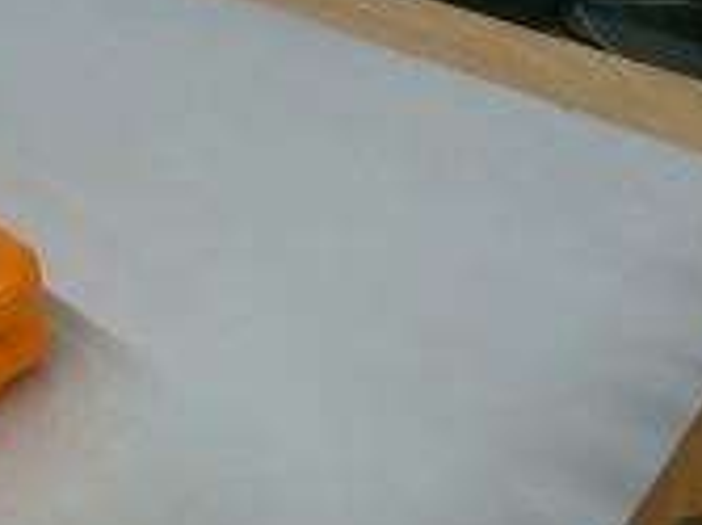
The direct distance between the surface at column 2, row 10 and the surface at column 18, row 455 works out to 318 millimetres.
From the viewpoint of this photo, the surface at column 18, row 455 is 258 millimetres away.
As for the surface at column 384, row 81 and the surface at column 220, row 174, the farther away is the surface at column 384, row 81.
The distance from the camera to the surface at column 523, row 371 comes out to 295 millimetres.
Looking at the surface at column 10, row 115 and the surface at column 2, row 10, the camera sits closer to the surface at column 10, row 115.
From the lens, the surface at column 401, row 128 is about 406 millimetres away.
